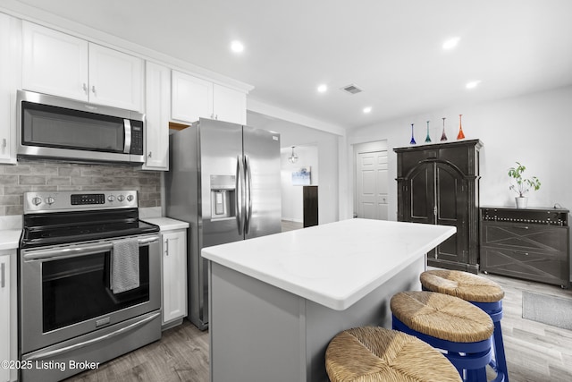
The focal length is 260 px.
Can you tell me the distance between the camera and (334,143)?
6.11 metres

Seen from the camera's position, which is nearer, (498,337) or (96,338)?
(498,337)

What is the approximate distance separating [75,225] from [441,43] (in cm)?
355

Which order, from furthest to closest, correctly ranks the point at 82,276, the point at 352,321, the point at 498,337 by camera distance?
the point at 82,276 → the point at 498,337 → the point at 352,321

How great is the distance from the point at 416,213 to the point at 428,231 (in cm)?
290

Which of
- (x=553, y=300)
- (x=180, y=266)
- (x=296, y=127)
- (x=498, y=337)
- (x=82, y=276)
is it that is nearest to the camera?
(x=498, y=337)

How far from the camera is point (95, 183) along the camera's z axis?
2.39 metres

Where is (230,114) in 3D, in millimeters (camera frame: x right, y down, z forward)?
(-666, -906, 3111)

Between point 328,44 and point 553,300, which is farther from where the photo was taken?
point 553,300

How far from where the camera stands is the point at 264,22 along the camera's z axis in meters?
2.09

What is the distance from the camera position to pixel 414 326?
110cm

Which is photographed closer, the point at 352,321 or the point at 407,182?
the point at 352,321

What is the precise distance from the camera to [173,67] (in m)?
2.63

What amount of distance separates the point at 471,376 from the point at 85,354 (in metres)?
2.34

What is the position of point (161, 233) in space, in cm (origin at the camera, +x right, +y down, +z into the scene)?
(-107, 37, 223)

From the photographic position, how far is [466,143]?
377cm

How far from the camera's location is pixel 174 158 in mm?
2631

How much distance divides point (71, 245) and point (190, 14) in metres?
1.86

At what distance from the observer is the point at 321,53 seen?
2.58 metres

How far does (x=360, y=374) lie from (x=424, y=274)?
1.09 meters

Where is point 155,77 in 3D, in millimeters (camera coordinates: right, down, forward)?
(-1261, -1093, 2514)

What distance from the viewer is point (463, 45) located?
245cm

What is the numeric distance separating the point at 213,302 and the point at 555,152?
4.86m
